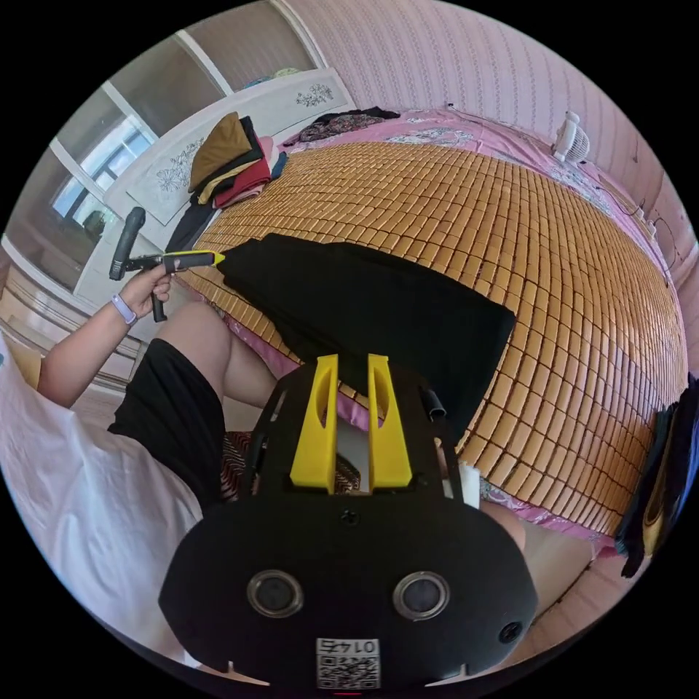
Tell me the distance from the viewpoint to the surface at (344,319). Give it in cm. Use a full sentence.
The camera depth at the surface at (344,319) is 31.1 cm.
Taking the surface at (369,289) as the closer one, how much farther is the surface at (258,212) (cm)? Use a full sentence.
From the viewpoint, the surface at (258,212) is farther than the surface at (369,289) by approximately 24.4 cm.
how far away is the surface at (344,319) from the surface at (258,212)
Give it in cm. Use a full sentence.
Measured point to point, the surface at (258,212) and the surface at (344,319) are 57.8 cm apart.
